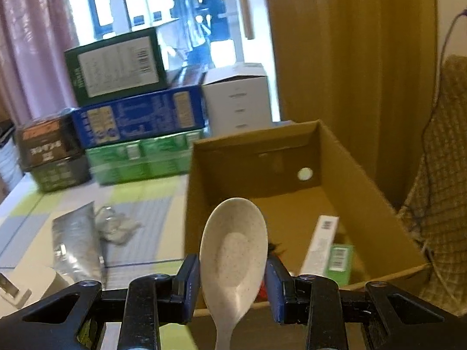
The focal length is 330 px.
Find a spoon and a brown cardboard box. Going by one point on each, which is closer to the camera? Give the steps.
Spoon: pixel (233, 248), depth ≈ 14.9 cm
Brown cardboard box: pixel (258, 166), depth ≈ 54.9 cm
Comparison: 14.9 < 54.9
Closer to the camera: spoon
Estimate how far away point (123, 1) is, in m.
1.523
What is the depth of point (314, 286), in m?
0.093
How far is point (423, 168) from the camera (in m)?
0.833
